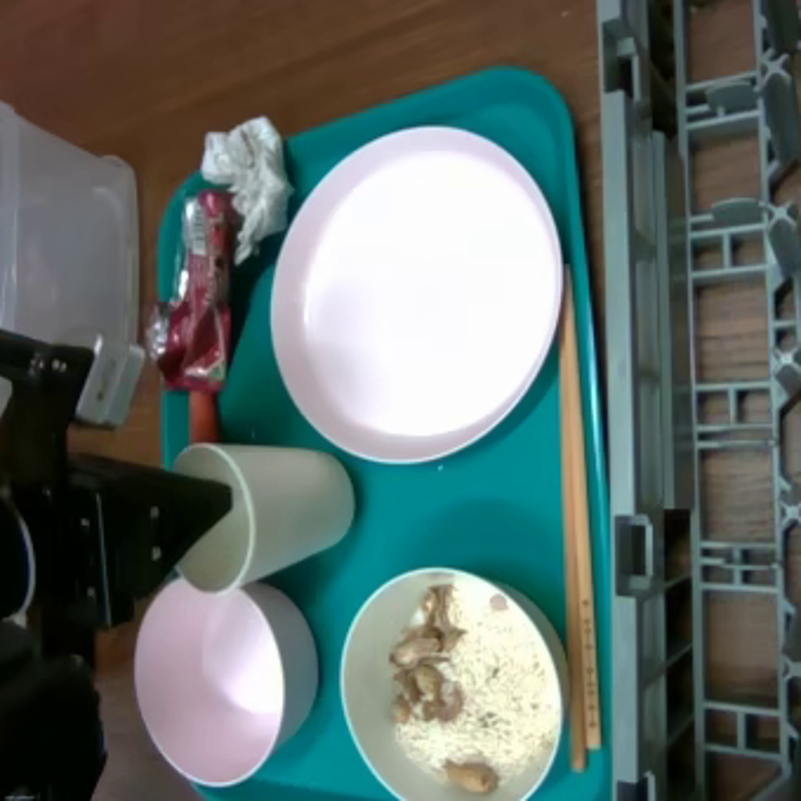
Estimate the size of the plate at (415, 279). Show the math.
Actual size ≈ 18.4 cm
Edges: (416, 130), (416, 460)
Size in the image = 460 − 130 = 330 px
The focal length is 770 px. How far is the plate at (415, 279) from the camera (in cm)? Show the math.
Distance = focal length × actual size ÷ size in the image = 770 × 18.4 ÷ 330 = 42.9 cm
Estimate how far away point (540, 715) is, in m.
0.379
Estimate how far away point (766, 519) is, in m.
0.342
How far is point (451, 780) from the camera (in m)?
0.390
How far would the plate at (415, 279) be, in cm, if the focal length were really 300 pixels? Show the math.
Distance = focal length × actual size ÷ size in the image = 300 × 18.4 ÷ 330 = 16.7 cm
